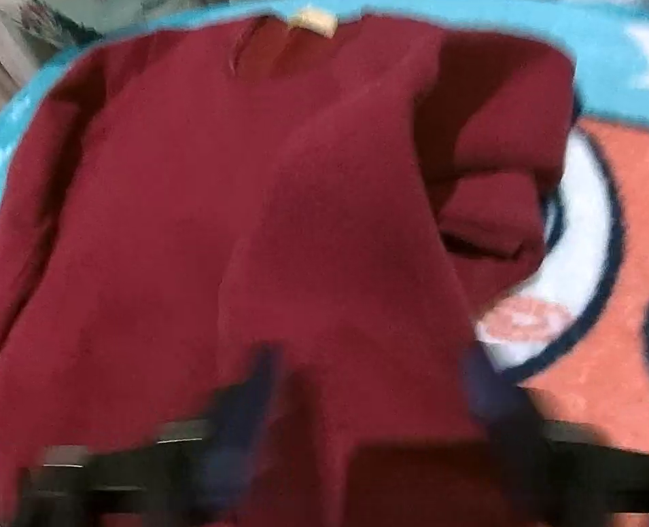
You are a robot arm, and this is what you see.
Operator: From where this photo was taken, how far away is point (281,114)? A rough figure will do. Write numbers in words.
Robot: Twenty-four centimetres.
Operator: How far does the camera sit from point (498,212)? A rough figure will do. Write numbers in words.
Robot: Fifteen centimetres.
Operator: Which sits in front relative to the camera, point (429,513) or point (201,56)?
Robot: Point (429,513).
Operator: camera to point (555,68) distance pls
A rough figure will do. Write numbers in words.
Robot: Fifteen centimetres.
Operator: Say the depth of point (568,296). A rough figure will do. Write numbers in words.
Robot: Fourteen centimetres.
